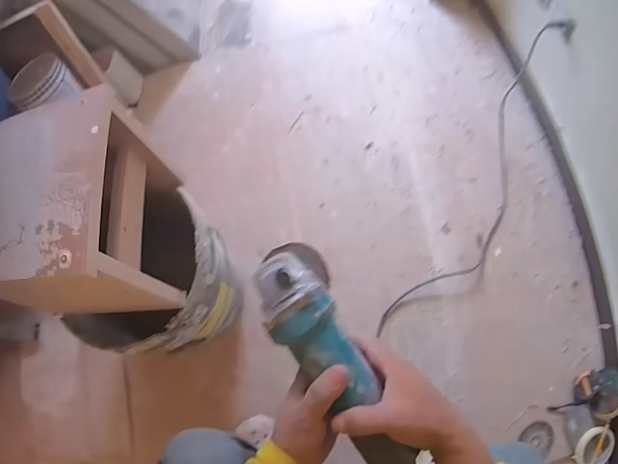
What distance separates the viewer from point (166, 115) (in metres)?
1.094

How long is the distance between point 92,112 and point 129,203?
131 millimetres

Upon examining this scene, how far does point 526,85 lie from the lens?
88.8cm

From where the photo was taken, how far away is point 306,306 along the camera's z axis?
37.3 cm

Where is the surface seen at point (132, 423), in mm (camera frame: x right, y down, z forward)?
(-402, 464, 840)

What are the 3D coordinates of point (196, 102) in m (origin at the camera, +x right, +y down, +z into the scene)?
(-0.316, -0.368, 1.098)

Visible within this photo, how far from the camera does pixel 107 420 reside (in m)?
0.855

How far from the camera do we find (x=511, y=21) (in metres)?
0.908

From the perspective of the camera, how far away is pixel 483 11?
1.081 m

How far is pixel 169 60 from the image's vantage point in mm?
1120

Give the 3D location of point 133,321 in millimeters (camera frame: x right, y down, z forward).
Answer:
(-384, 203, 843)

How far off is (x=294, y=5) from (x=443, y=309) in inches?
40.19

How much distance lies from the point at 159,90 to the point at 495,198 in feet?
3.239

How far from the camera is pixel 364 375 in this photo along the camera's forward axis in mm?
370

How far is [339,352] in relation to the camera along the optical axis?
37.0 cm

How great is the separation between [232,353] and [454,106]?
799mm

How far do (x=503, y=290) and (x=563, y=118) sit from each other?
42.8 cm

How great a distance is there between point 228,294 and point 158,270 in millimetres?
176
